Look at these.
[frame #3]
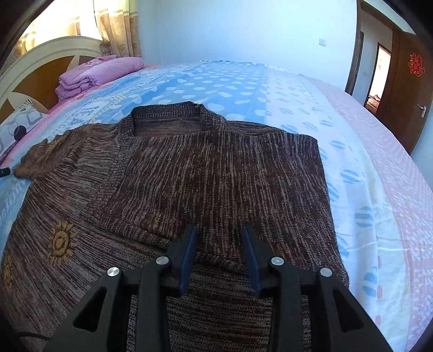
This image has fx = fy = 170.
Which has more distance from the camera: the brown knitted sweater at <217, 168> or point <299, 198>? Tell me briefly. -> Farther: the brown knitted sweater at <217, 168>
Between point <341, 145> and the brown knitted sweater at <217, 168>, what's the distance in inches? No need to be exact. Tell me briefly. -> Roughly 9 inches.
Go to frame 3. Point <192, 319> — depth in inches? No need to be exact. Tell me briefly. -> 3 inches, roughly.
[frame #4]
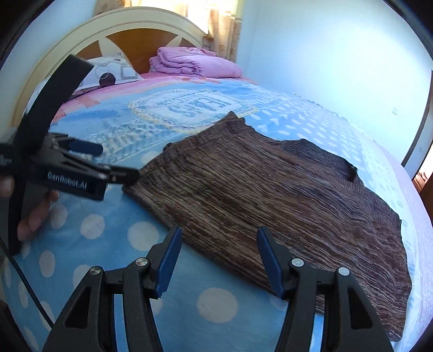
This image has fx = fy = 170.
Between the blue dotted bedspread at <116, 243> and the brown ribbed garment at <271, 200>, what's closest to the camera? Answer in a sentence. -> Pretty sure it's the blue dotted bedspread.
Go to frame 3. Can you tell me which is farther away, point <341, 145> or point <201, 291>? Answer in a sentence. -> Point <341, 145> sits farther back.
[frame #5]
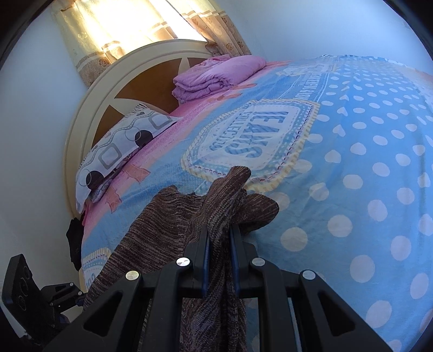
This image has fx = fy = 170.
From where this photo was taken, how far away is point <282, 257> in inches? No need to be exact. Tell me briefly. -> Looks like 6 inches.
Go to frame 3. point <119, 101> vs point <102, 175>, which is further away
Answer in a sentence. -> Point <119, 101> is further away.
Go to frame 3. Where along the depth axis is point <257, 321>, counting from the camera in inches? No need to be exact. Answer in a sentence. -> It's about 3 inches away.
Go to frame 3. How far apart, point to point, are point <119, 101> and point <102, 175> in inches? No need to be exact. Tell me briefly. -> Roughly 12 inches.
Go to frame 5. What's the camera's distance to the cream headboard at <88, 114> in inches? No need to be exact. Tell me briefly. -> About 26 inches.
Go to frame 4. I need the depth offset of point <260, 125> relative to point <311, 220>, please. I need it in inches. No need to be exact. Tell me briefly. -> Close to 8 inches.
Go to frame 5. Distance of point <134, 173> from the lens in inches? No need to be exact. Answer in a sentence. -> I'd estimate 19 inches.
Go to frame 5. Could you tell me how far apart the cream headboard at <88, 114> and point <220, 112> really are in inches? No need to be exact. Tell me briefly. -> Close to 31 inches.
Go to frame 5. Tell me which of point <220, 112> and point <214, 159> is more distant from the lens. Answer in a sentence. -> Point <220, 112> is further.
